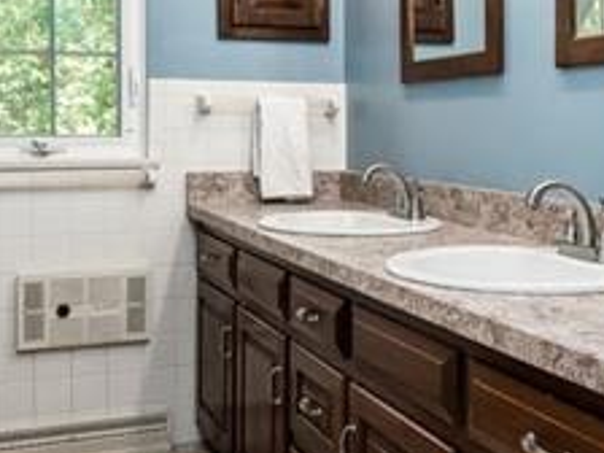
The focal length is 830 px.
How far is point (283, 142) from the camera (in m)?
2.92
